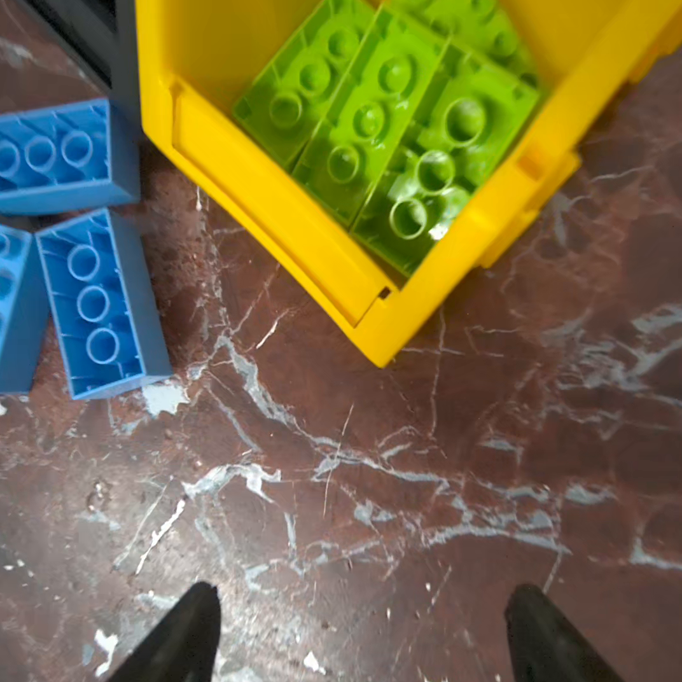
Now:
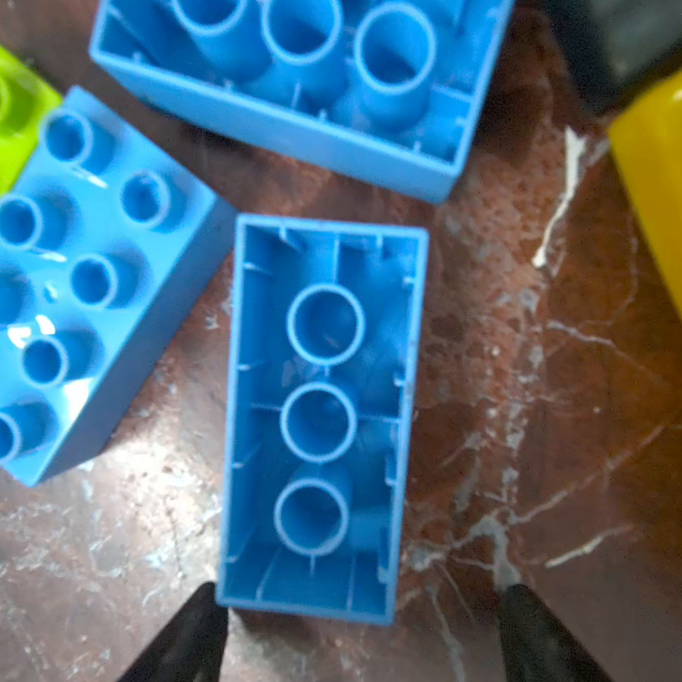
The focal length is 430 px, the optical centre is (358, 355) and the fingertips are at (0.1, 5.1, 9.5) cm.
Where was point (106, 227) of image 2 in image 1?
out of view
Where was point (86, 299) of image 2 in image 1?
out of view
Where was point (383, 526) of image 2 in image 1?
[131, 335]
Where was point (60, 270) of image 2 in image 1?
out of view
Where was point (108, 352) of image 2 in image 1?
[5, 318]
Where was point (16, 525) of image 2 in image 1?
[0, 447]
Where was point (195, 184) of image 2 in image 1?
[20, 233]
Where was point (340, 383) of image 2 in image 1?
[97, 284]
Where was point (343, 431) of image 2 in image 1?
[104, 304]
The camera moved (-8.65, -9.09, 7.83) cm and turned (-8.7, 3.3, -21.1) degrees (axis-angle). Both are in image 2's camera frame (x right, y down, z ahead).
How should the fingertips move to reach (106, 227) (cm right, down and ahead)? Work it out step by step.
In image 1: out of view, so can't triangulate
Depth by eye: about 7.8 cm
Right of the camera = (x - centre x) * depth / focal length = (106 - 358) * 7.8 / 430 = -4.6 cm
Down from the camera = (y - centre y) * depth / focal length = (227 - 355) * 7.8 / 430 = -2.3 cm
Offset = (right, down, depth) - fingertips = (-4.6, -2.3, 7.8) - (0.1, 5.1, 9.5) = (-4.7, -7.4, -1.7) cm
If I closed now, would that point be between the fingertips? no
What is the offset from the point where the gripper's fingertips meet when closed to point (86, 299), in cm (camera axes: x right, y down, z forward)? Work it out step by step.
In image 1: out of view, so can't triangulate
Depth by eye: about 7.6 cm
Right of the camera = (x - centre x) * depth / focal length = (86 - 358) * 7.6 / 430 = -4.8 cm
Down from the camera = (y - centre y) * depth / focal length = (299 - 355) * 7.6 / 430 = -1.0 cm
Offset = (right, down, depth) - fingertips = (-4.8, -1.0, 7.6) - (0.1, 5.1, 9.5) = (-4.9, -6.1, -1.9) cm
If I closed now, would that point be between the fingertips? no
